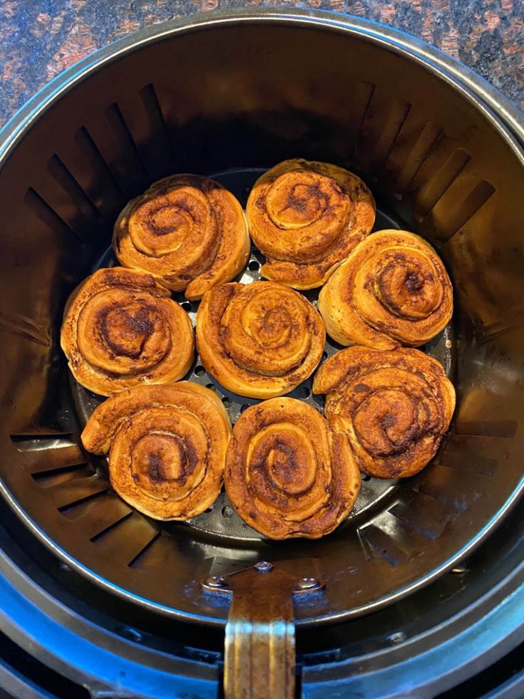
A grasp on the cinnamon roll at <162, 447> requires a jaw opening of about 6.6 centimeters.
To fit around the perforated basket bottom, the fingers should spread 18.6 centimeters.
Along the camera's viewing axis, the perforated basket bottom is 33.9 centimeters out.
